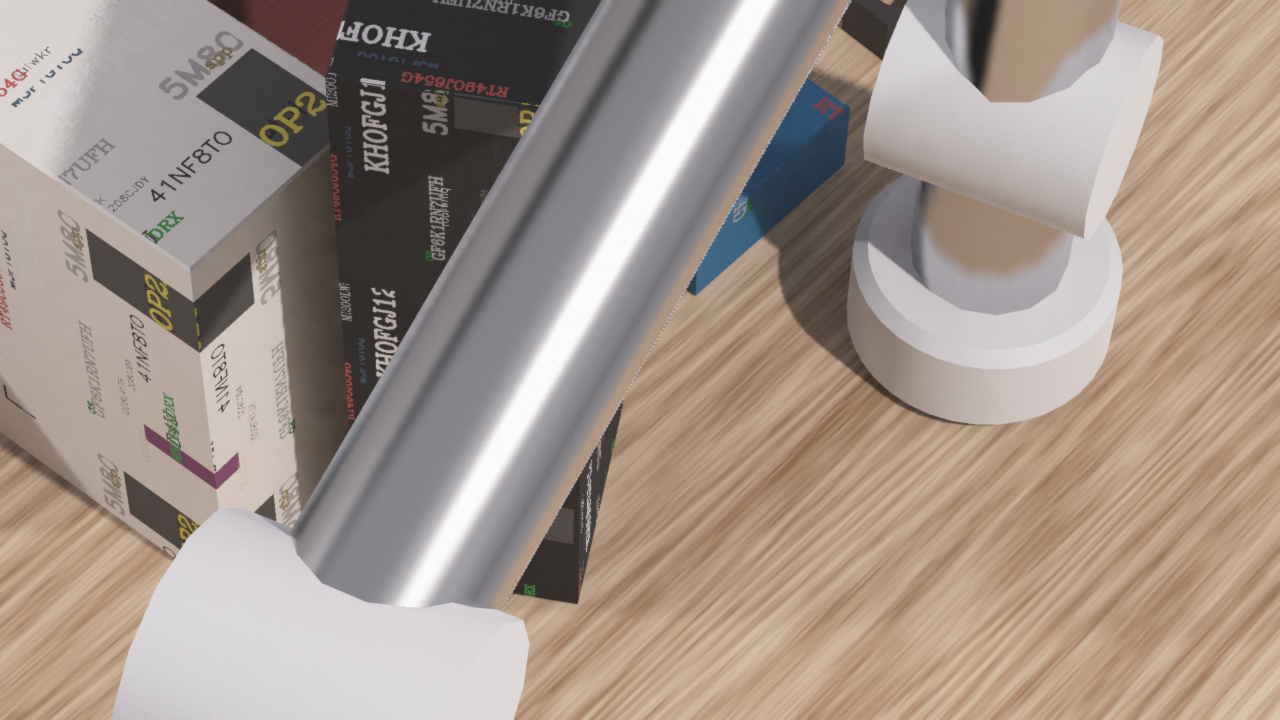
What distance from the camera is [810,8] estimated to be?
76.7 centimetres

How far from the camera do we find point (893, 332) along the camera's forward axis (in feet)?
3.479

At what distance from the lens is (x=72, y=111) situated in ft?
3.110

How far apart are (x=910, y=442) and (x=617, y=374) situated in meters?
0.330

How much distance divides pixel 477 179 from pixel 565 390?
6.20 inches

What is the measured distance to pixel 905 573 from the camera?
3.444 ft

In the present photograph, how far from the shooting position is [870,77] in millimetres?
1157

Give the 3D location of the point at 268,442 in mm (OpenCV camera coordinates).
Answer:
(-100, 22, 1006)

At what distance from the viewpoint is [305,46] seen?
1.125 meters

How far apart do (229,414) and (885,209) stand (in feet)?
0.702

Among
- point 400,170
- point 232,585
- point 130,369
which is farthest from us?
point 130,369

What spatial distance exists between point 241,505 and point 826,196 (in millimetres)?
219

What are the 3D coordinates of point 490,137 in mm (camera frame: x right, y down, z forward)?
(-35, -52, 883)

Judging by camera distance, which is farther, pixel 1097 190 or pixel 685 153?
pixel 1097 190

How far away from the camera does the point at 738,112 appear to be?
76.1cm

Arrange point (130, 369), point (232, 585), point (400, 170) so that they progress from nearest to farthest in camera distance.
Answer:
point (232, 585), point (400, 170), point (130, 369)

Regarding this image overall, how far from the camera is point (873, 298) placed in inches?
41.94

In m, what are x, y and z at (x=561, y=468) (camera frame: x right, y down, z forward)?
(-0.016, 0.022, 0.753)

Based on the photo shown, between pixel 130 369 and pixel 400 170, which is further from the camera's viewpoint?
pixel 130 369

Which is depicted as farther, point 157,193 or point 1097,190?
point 1097,190

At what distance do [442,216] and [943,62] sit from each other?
0.160 metres

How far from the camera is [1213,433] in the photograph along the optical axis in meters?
1.080

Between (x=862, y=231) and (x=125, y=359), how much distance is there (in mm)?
225
